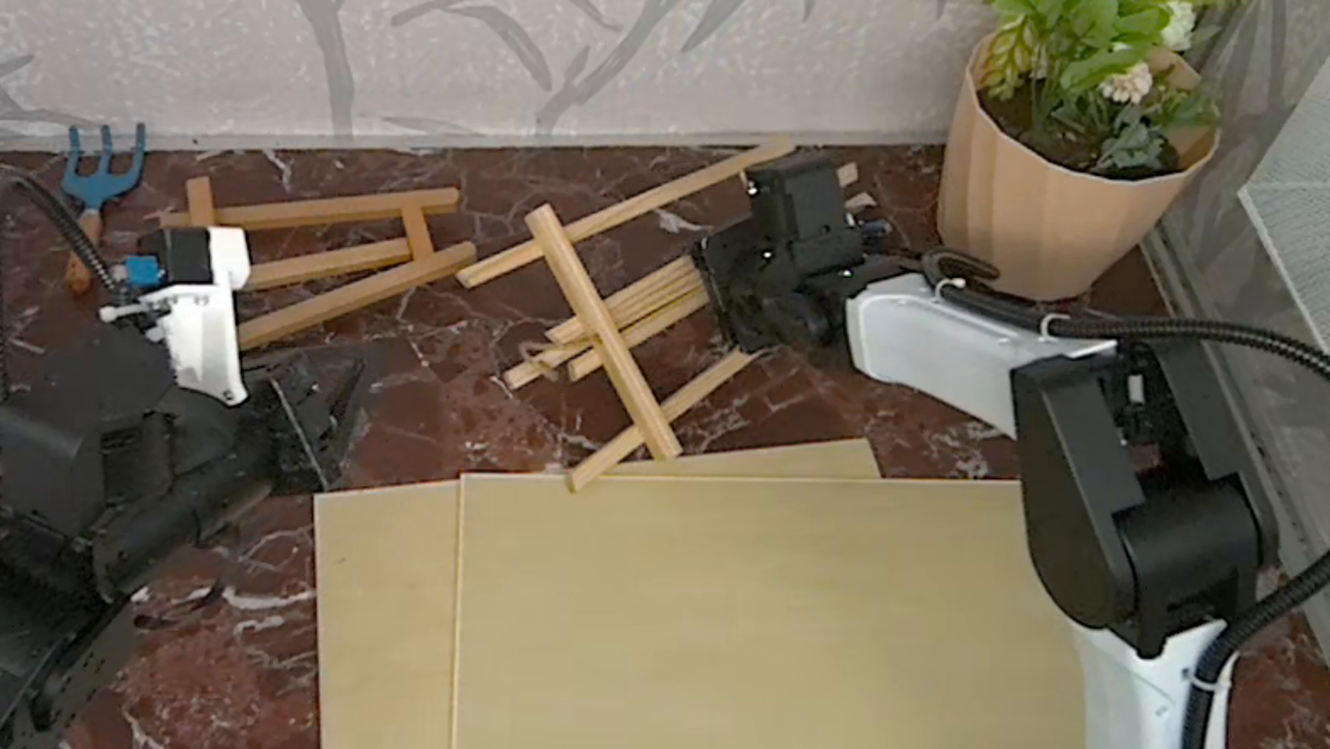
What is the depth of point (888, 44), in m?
1.203
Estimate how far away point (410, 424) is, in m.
1.036
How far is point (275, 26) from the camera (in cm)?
116.0
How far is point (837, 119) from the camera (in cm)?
125.8
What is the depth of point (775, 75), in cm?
121.9
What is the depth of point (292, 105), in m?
1.242
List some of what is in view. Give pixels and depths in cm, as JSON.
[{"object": "potted plant with flowers", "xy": [1081, 117], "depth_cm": 105.4}]
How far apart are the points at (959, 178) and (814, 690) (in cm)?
44.0
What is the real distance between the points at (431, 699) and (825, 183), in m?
0.452
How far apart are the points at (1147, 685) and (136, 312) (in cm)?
51.2
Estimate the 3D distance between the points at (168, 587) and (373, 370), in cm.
35.8
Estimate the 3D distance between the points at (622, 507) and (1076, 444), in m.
0.462
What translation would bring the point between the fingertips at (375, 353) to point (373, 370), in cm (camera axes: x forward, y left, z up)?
-1.3, 0.0, -0.8
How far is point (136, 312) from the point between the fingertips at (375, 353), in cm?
14.6
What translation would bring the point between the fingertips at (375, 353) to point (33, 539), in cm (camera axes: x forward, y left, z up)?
-17.0, 12.9, -6.6
